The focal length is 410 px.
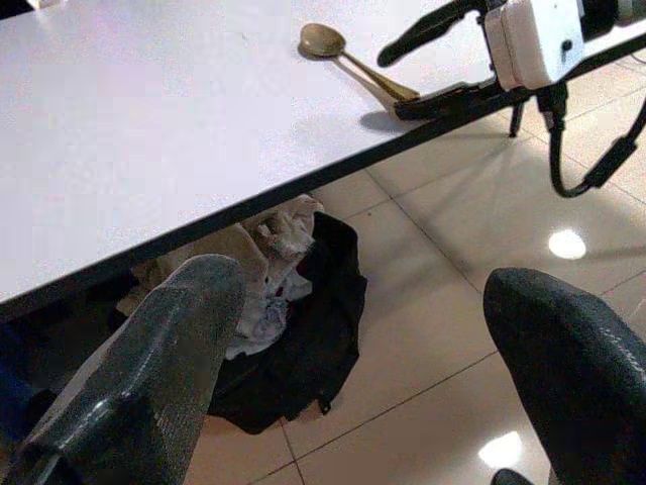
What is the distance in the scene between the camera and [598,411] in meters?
0.064

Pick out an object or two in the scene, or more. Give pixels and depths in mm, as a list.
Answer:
- spoon [329,39]: 410 mm

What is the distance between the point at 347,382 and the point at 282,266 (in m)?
0.292

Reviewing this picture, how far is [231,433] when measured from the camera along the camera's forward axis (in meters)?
0.877

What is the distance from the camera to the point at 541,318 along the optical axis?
7.8 centimetres

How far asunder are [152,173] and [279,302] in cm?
59.6

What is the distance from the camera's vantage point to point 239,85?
1.278 feet

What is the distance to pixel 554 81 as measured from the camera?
8.76 inches

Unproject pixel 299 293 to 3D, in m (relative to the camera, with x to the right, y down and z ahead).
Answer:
(-0.061, 0.114, 0.923)

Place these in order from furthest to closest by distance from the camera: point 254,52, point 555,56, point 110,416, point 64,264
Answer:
point 254,52 > point 64,264 > point 555,56 > point 110,416

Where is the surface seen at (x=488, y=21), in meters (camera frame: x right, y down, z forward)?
(0.091, -0.124, 0.230)

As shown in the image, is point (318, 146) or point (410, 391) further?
point (410, 391)

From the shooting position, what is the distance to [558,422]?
75mm

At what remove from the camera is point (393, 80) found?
13.89 inches

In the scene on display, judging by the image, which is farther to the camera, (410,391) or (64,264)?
(410,391)

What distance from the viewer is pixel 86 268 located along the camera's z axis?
25.9 centimetres

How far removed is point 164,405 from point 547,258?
1.107 m

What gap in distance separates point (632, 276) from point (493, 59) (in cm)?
96.0
